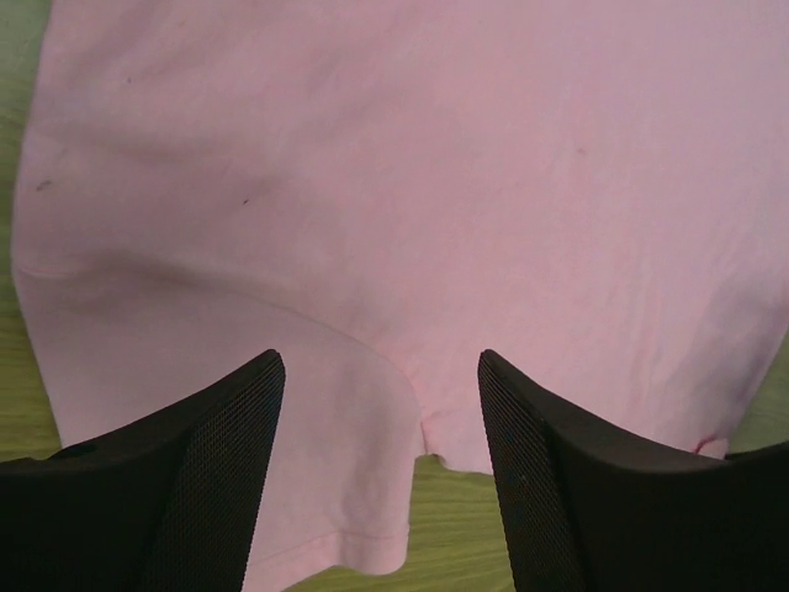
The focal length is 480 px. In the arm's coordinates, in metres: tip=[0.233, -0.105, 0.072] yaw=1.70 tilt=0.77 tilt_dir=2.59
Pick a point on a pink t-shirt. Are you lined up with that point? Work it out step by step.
Pink t-shirt: at (382, 190)
Where the gripper would land if lowered straight down: (304, 301)
Gap right in the image ≈ 0.038 m
Gap up in the image ≈ 0.043 m
Image right, in the arm's axes = (cos(yaw), sin(yaw)) = (cos(1.70), sin(1.70)) = (-0.129, 0.992)
Image up, in the arm's axes = (-sin(yaw), cos(yaw)) = (-0.992, -0.129)
Move = gap right × image right + gap up × image up = 0.038 × (-0.129, 0.992) + 0.043 × (-0.992, -0.129) = (-0.048, 0.032) m
Goal = tip + move = (0.233, -0.105) + (-0.048, 0.032) = (0.185, -0.073) m
Distance to move = √((-0.048)² + 0.032²) = 0.058 m
Lined up (within 0.02 m)? 0.058 ≥ 0.02, so no
